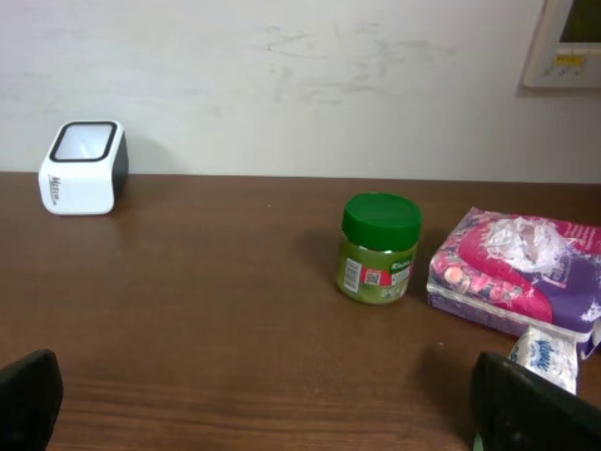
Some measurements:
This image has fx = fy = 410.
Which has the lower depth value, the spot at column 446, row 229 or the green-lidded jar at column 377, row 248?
green-lidded jar at column 377, row 248
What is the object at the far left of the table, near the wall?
It is a small white block-shaped device with a black-bordered panel on it.
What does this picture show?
A dark wooden table against a pale wall holds several small items, with a gripper's dark fingertips showing at the lower edges.
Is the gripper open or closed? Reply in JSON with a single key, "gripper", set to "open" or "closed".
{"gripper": "open"}
